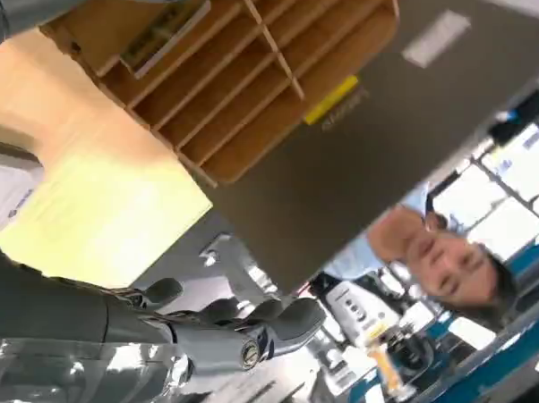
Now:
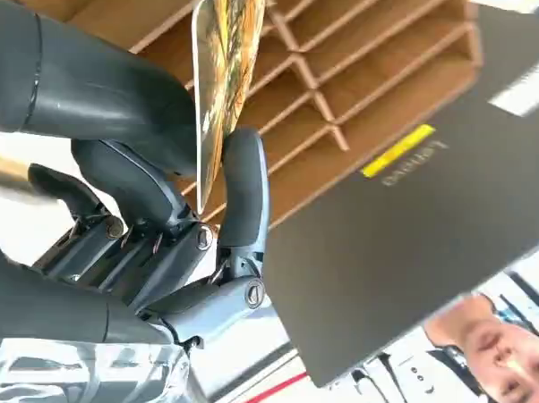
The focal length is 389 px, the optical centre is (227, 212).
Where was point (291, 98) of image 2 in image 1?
[259, 59]
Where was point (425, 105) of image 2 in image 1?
[358, 61]
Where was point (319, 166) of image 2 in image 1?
[279, 115]
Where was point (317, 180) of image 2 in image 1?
[278, 126]
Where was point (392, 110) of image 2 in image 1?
[333, 65]
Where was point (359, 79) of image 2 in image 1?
[307, 41]
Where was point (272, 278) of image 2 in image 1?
[239, 215]
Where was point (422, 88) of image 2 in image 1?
[354, 46]
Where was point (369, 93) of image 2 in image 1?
[316, 52]
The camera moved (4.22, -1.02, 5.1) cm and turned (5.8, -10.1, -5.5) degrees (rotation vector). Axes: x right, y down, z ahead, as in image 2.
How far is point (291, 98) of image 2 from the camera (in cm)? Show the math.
Match in image 1: (259, 59)
Lens distortion: small
Without the rotation = (259, 59) rotated by (-5.8, 10.1, 5.5) degrees = (340, 106)
Shift in x = 340 - 291 = 49 px
Pixels from centre = 340 - 227 = 113 px
Depth = (focal length * move right - pixels from centre * move ahead) / shift = (389 * 4.22 - 113 * 5.1) / 49 = (1641.58 - 576.3) / 49 = 1065.28 / 49 = 21.7 cm
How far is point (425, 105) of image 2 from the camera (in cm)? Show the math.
Match in image 1: (358, 61)
Lens distortion: small
Without the rotation = (358, 61) rotated by (-5.8, 10.1, 5.5) degrees = (447, 112)
Shift in x = 447 - 425 = 22 px
Pixels from centre = 447 - 227 = 220 px
Depth = (focal length * move right - pixels from centre * move ahead) / shift = (389 * 4.22 - 220 * 5.1) / 22 = (1641.58 - 1122) / 22 = 519.58 / 22 = 23.6 cm
